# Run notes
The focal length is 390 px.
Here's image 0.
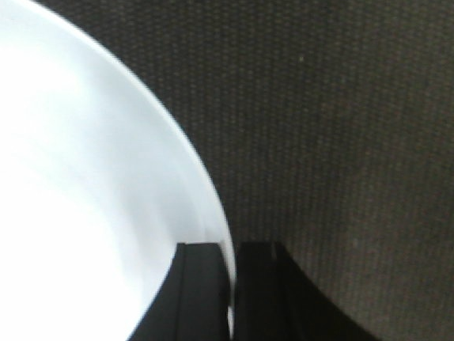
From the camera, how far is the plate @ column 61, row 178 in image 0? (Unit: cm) 11.3
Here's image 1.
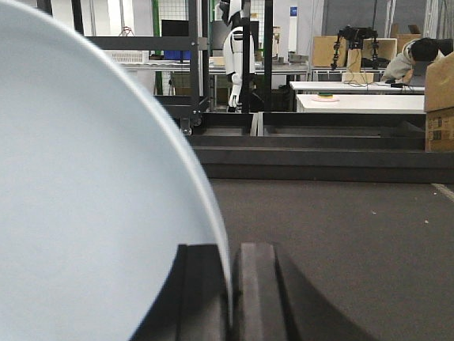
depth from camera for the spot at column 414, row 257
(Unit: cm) 65.0
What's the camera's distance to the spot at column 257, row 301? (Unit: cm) 8.1
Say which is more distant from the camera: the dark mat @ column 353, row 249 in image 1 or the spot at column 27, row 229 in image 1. dark mat @ column 353, row 249 in image 1
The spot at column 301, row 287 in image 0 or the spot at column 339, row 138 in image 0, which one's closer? spot at column 301, row 287 in image 0
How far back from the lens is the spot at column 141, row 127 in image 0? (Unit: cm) 10.6
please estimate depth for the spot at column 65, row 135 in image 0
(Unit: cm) 10.8
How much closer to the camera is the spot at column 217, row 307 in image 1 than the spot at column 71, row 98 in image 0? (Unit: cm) 2.3
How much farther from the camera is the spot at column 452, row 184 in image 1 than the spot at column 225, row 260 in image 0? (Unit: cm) 85.0
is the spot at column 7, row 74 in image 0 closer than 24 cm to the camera Yes.
